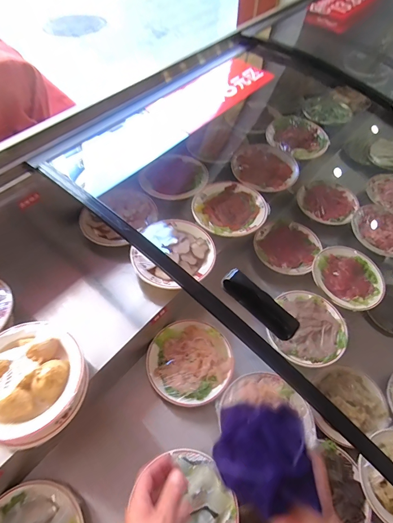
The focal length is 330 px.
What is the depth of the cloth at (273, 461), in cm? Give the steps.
Edge pixels: (266, 404), (266, 519)
True span ≈ 12.8 cm
Span in the image = 519 − 404 = 115 px
Depth = focal length × true span / span in the image = 330 × 12.8 / 115 = 36.7 cm
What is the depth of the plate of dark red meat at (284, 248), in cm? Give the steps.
Edge pixels: (253, 248), (322, 248)
True span ≈ 16.0 cm
Span in the image = 322 − 253 = 69 px
Depth = focal length × true span / span in the image = 330 × 16.0 / 69 = 76.5 cm
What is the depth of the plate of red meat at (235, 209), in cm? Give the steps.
Edge pixels: (191, 208), (270, 208)
True span ≈ 16.6 cm
Span in the image = 270 − 191 = 79 px
Depth = focal length × true span / span in the image = 330 × 16.6 / 79 = 69.3 cm
